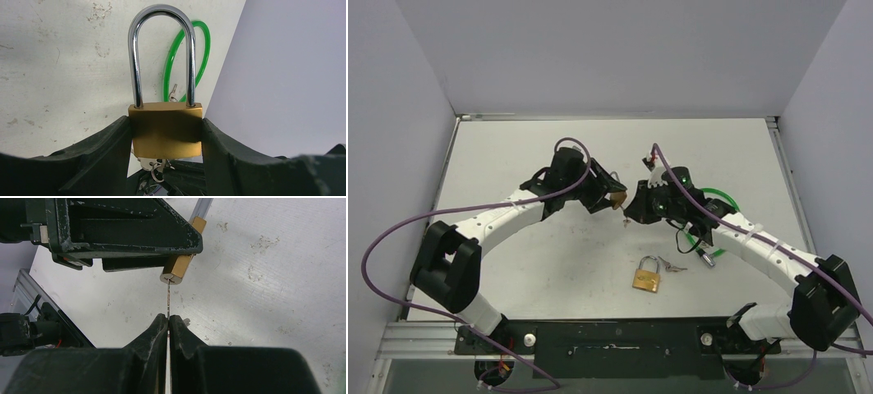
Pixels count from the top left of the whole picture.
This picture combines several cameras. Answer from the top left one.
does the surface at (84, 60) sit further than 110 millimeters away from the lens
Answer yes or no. Yes.
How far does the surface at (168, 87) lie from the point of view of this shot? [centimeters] Looks like 39.0 centimeters.
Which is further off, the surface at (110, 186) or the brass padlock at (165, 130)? I'd go with the brass padlock at (165, 130).
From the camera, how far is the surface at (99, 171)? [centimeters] 7.8 centimeters or so.
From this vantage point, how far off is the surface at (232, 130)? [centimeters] The camera is 72.3 centimeters from the surface at (232, 130).
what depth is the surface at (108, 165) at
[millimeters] Estimated at 88 millimeters.
